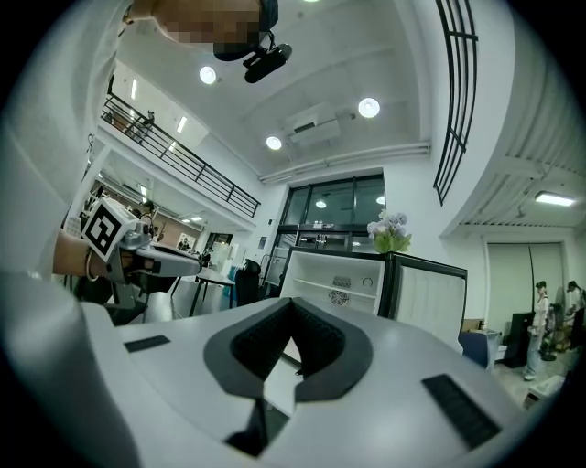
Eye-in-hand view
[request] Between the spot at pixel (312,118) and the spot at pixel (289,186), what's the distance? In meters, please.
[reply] 2.66
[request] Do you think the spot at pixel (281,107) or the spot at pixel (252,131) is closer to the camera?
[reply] spot at pixel (281,107)
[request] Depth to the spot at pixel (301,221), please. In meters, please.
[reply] 4.58
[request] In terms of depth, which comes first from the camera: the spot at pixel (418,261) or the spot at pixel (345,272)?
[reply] spot at pixel (418,261)
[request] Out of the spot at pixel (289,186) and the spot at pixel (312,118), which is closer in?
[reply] spot at pixel (312,118)
